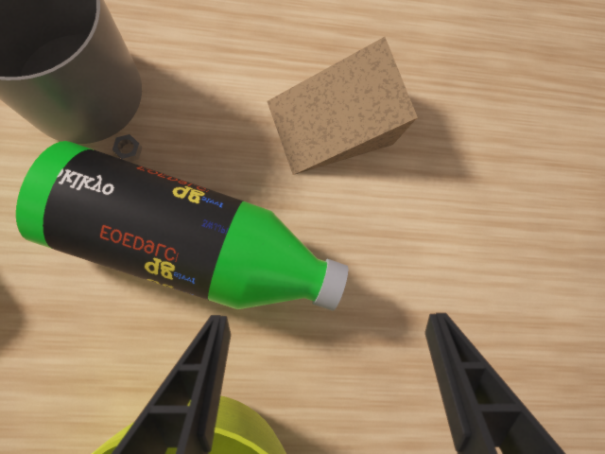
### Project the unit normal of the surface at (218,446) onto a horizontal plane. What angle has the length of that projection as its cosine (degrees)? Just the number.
90

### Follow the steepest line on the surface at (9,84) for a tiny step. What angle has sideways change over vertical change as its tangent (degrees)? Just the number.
1

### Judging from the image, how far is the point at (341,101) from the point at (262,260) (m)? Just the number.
0.133

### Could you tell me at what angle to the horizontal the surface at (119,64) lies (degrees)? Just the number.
90

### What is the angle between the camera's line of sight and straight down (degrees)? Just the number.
12

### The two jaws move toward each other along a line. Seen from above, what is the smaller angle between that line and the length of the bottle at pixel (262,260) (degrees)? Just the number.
19

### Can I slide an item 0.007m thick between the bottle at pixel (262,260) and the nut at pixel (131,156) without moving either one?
Yes

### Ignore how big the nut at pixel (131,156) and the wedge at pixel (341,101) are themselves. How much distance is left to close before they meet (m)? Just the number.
0.096

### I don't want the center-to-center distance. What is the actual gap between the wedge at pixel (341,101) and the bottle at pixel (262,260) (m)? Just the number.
0.046

